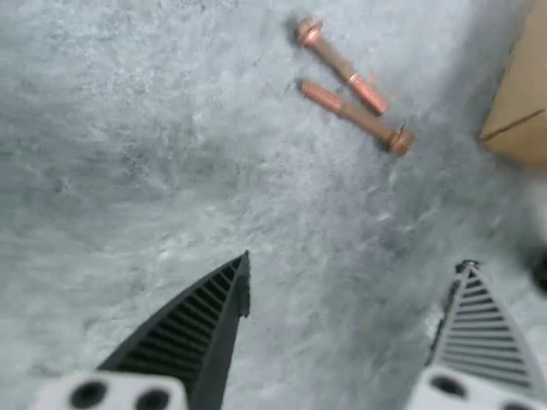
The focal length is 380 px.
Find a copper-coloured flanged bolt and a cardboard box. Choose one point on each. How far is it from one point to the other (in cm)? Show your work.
Copper-coloured flanged bolt: pixel (308, 29), depth ≈ 23.4 cm
Cardboard box: pixel (515, 127), depth ≈ 22.4 cm
Gap in the image plane ≈ 13.4 cm
Depth gap = 23.4 - 22.4 = 1.0 cm
Total distance = √(gap in the image plane² + depth gap²) = √(13.4² + 1.0²) = 13.4 cm
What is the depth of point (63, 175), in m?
0.204
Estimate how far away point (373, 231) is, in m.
0.227
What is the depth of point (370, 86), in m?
0.240
